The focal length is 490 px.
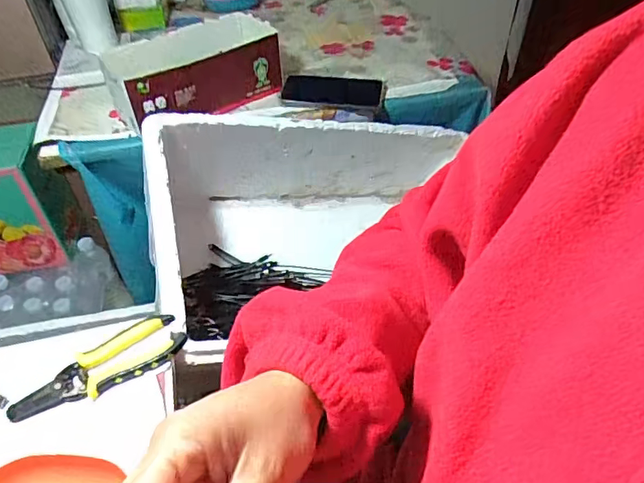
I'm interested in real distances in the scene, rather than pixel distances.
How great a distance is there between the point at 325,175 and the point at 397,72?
0.225 metres

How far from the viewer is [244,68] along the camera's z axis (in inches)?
29.95

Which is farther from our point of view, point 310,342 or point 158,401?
point 158,401

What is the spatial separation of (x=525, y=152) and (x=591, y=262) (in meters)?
0.062

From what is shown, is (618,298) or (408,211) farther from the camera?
(408,211)

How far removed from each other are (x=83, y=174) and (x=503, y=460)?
71.5 cm

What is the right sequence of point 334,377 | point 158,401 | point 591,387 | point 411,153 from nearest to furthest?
1. point 591,387
2. point 334,377
3. point 158,401
4. point 411,153

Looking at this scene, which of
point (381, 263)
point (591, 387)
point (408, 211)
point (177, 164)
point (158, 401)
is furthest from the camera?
point (177, 164)

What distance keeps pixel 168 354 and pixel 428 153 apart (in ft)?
1.815

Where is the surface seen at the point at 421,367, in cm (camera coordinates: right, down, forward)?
(6.0, 7.6, 29.4)

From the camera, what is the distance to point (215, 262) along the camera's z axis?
795 mm

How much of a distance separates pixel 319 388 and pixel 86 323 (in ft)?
2.493

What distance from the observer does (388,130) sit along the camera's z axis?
0.777 metres

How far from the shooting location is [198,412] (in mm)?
225

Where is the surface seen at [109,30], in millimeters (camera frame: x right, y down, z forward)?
(-396, -392, 929)

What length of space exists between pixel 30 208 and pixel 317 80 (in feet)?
1.839

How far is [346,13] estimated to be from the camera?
3.433 ft

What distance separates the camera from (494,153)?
0.835 feet

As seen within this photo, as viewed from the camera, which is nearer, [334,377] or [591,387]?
[591,387]

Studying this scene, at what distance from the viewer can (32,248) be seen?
934mm

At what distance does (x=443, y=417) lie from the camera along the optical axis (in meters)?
0.265

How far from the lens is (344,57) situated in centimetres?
91.0

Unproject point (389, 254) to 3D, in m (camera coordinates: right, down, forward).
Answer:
(0.049, 0.010, 0.358)
